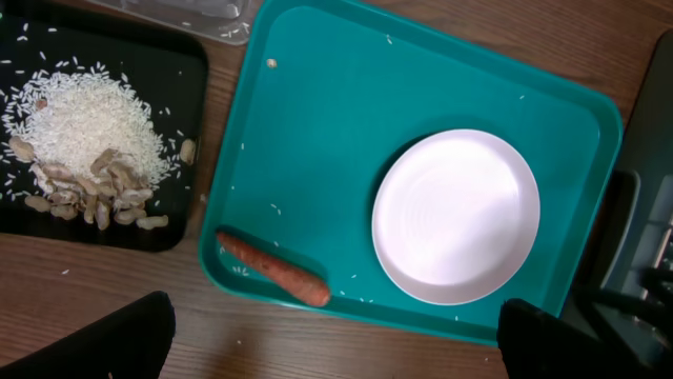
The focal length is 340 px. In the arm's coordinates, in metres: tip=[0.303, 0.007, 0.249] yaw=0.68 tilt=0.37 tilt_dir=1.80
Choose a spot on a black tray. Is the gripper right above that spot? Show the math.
Black tray: at (200, 63)
Spot straight below the gripper: (294, 192)
Error right in the image ≈ -0.085 m
Error up in the image ≈ 0.121 m
Image right, in the arm's axes = (cos(yaw), sin(yaw)) = (cos(0.68), sin(0.68)) = (0.778, 0.629)
Image up, in the arm's axes = (-sin(yaw), cos(yaw)) = (-0.629, 0.778)
Move = error right × image right + error up × image up = -0.085 × (0.778, 0.629) + 0.121 × (-0.629, 0.778) = (-0.142, 0.041) m
New position = tip + move = (0.303, 0.007) + (-0.142, 0.041) = (0.161, 0.048) m
Length of the move = √((-0.142)² + 0.041²) = 0.148 m
Lined up (within 0.02 m)? 0.148 ≥ 0.02, so no
